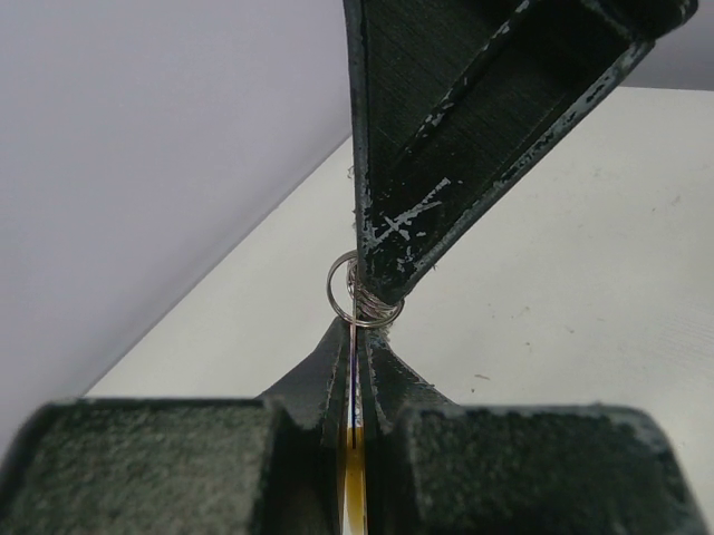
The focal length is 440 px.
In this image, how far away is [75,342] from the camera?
2.076 ft

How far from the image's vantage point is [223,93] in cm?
65.8

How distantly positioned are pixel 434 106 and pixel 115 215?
0.63 m

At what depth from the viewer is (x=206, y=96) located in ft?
2.11

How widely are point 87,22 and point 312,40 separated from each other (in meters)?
0.34

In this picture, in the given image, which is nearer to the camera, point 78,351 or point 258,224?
point 78,351

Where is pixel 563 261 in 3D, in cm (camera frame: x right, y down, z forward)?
(22.5, -1.2, 47.4)

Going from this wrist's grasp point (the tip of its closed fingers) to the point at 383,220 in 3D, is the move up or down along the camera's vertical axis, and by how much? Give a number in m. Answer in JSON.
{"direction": "up", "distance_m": 0.031}

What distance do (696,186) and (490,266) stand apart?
0.23m

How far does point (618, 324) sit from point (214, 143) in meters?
0.59

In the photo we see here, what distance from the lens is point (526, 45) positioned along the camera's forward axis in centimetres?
9.5

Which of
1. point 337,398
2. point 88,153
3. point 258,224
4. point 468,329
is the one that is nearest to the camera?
point 337,398

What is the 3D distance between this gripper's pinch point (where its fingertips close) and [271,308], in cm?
47.0

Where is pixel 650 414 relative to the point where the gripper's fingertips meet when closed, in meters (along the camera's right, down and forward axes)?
(0.240, 0.098, 0.205)

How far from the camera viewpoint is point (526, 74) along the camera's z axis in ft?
0.32

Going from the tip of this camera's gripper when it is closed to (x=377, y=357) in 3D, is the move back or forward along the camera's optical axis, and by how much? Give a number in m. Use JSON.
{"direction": "back", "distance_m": 0.046}

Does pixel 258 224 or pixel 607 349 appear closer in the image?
pixel 607 349

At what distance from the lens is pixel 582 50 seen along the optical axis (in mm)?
90

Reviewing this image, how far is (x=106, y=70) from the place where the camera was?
55.0 centimetres

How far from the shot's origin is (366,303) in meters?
0.13

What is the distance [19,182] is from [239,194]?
0.30m

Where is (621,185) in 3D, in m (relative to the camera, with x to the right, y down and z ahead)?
(0.310, -0.101, 0.507)

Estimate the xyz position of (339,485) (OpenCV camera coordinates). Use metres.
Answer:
(-0.003, 0.030, 0.062)

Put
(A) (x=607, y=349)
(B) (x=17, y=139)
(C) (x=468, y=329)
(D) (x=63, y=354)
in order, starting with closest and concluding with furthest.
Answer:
1. (A) (x=607, y=349)
2. (C) (x=468, y=329)
3. (B) (x=17, y=139)
4. (D) (x=63, y=354)

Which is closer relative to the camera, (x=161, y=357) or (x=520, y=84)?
(x=520, y=84)

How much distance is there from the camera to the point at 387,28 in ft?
0.33

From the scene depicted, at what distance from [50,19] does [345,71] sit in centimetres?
44.6
